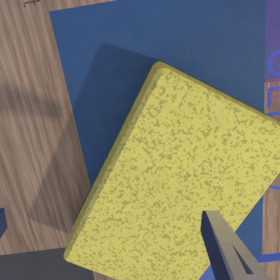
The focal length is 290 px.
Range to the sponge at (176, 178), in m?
0.129

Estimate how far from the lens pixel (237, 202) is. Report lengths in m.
0.133

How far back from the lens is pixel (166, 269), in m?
0.148

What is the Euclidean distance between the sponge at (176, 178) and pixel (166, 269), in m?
0.053

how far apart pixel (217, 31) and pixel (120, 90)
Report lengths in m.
0.054

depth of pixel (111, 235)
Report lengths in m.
0.140

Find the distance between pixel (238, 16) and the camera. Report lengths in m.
0.133

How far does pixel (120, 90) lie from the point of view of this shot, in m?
0.145

